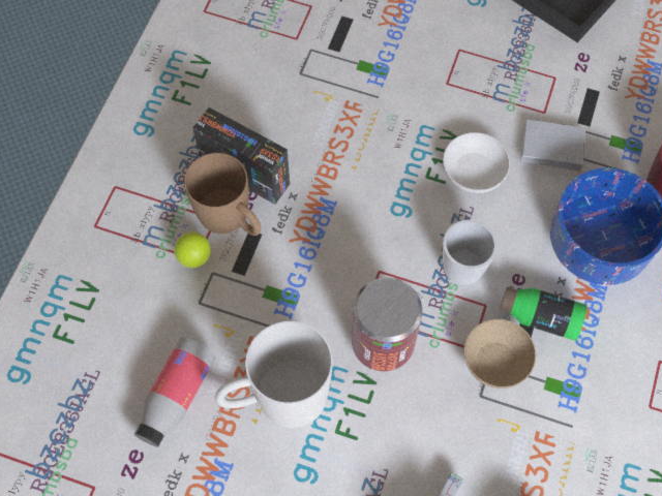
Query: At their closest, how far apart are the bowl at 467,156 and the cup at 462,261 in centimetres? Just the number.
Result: 6.5
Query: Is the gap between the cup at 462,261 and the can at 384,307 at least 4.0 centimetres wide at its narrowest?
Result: yes
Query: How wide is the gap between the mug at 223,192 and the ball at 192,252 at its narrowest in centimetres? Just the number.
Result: 1.4
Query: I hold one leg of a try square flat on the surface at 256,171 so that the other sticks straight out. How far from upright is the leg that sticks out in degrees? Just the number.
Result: 90
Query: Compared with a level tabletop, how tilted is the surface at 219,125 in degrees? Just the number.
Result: 0
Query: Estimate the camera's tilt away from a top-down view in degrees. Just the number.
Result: 25
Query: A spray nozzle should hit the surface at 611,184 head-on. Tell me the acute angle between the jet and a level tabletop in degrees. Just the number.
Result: 2
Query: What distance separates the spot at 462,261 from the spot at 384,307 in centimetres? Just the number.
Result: 17.9
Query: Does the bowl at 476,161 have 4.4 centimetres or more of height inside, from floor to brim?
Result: no
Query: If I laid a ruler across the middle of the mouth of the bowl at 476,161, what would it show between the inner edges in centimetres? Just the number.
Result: 8.1
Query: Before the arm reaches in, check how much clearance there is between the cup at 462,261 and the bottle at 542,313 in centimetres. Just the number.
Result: 3.1
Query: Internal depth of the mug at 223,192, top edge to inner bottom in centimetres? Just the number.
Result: 7.7
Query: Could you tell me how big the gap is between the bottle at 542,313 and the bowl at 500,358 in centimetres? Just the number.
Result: 1.1
